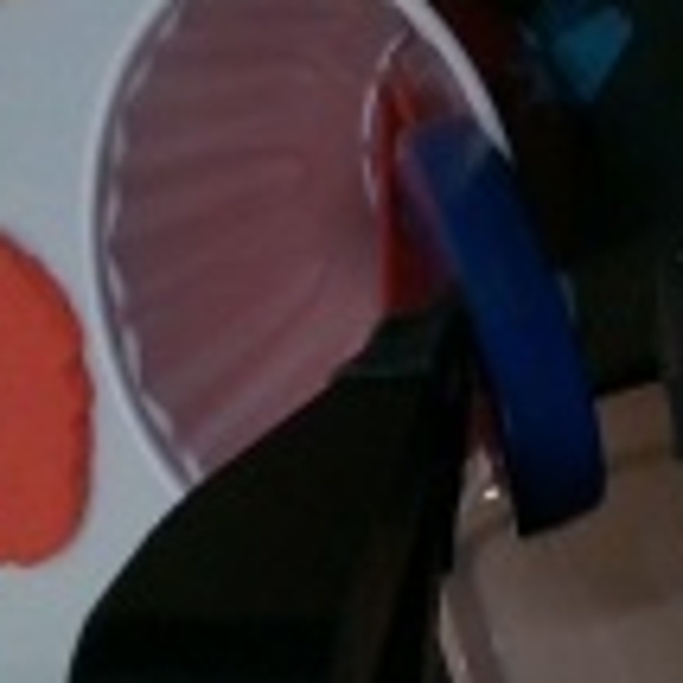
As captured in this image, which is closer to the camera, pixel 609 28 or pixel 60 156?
pixel 609 28

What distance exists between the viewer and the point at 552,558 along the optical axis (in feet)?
1.010

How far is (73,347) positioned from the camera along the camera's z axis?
38.2cm

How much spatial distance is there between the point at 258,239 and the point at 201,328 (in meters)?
0.026

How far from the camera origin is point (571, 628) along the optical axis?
0.310 metres

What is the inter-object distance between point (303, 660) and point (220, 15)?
0.508ft

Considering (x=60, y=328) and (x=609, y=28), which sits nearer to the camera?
(x=609, y=28)

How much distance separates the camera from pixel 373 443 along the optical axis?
0.328 ft

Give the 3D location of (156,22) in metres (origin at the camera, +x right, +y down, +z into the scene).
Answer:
(-0.036, -0.048, 0.206)

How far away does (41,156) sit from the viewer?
1.234 feet

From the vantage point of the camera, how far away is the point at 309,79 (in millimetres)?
261

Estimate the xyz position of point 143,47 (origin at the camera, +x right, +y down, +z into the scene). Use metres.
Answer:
(-0.040, -0.045, 0.210)

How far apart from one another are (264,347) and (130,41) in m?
0.072

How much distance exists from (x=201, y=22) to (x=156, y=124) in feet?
0.078

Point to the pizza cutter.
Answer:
(501, 347)

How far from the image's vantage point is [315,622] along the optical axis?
0.078 metres

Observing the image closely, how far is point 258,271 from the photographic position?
0.863 ft
